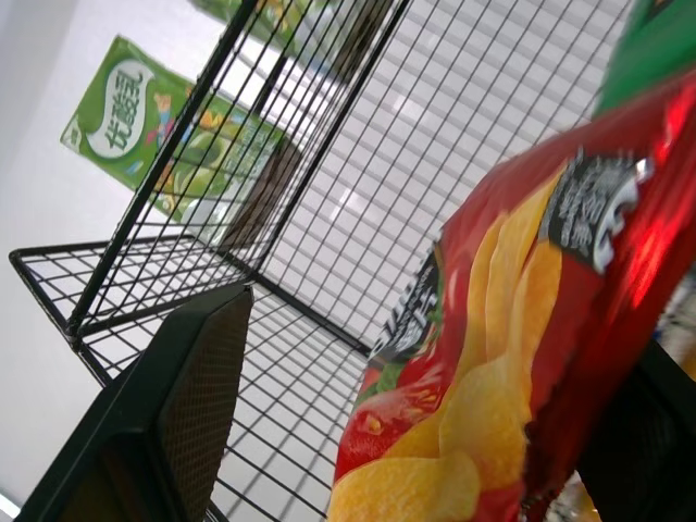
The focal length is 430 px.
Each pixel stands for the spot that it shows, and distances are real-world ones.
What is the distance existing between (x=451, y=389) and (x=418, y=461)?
0.045 ft

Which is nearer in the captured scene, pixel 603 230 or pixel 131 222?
pixel 603 230

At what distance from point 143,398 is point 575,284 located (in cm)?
6.5

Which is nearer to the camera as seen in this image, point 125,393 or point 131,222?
point 125,393

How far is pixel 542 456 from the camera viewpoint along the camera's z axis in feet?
0.201

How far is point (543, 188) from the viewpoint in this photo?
3.01 inches

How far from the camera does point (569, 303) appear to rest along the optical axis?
62mm

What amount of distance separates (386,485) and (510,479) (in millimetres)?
23

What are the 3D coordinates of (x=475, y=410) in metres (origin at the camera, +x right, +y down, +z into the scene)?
(0.021, 0.024, 0.069)

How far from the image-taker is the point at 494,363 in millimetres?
71

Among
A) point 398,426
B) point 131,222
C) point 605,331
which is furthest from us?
point 131,222

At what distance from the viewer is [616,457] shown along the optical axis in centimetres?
7.1

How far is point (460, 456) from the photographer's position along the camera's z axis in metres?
0.068

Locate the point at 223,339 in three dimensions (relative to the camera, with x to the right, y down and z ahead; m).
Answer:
(-0.024, 0.015, 0.084)

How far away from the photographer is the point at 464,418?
71 mm

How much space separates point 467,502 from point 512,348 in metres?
0.025

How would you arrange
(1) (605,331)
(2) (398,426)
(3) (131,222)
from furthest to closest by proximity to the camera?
(3) (131,222)
(2) (398,426)
(1) (605,331)

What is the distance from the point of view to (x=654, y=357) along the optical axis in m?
0.072

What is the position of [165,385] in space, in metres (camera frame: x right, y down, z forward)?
(-0.027, 0.019, 0.064)

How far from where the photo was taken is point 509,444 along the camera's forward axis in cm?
6.3

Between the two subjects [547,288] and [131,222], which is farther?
[131,222]

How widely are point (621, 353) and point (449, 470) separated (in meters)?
0.031
